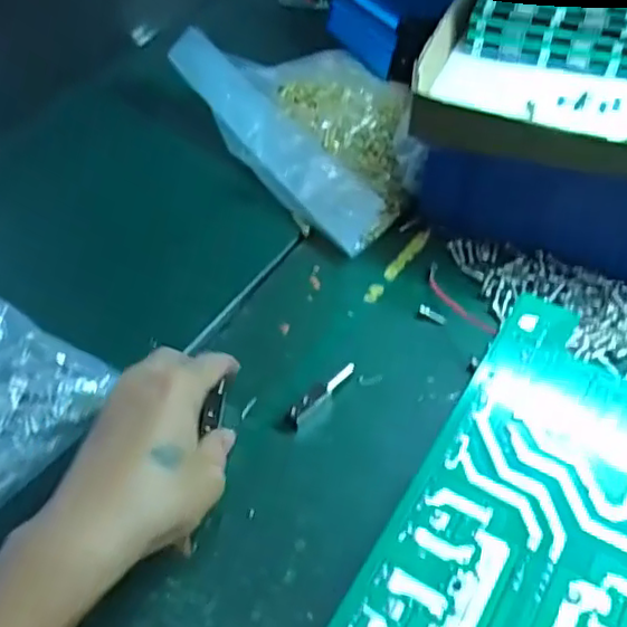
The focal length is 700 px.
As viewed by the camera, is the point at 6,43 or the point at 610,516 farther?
the point at 6,43

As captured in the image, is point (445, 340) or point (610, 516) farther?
point (445, 340)

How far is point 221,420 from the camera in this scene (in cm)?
40.4

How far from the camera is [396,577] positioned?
1.008 ft

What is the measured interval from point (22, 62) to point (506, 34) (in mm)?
1283

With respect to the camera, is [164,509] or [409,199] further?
[409,199]

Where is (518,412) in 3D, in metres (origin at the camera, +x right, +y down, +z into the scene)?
(0.105, 0.051, 0.356)

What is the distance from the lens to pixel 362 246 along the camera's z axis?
49.6cm

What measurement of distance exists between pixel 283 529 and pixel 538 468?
0.135m

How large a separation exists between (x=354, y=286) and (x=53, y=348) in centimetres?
19.7

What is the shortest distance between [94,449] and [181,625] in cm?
9.8

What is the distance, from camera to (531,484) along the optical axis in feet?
1.088

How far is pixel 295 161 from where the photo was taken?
0.526m

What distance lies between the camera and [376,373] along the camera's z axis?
1.416 ft

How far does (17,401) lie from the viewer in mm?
391

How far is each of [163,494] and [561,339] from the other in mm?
228

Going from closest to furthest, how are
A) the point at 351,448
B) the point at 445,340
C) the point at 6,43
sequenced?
the point at 351,448 < the point at 445,340 < the point at 6,43

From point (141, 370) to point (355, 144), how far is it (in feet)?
0.844

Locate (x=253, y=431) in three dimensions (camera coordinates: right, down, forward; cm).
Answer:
(-3.5, 6.9, 40.8)

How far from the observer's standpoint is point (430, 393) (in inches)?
16.61

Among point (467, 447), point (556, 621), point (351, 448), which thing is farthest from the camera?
point (351, 448)

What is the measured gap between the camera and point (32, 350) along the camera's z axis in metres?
0.404

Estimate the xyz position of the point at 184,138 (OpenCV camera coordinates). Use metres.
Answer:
(-0.115, -0.158, 0.624)
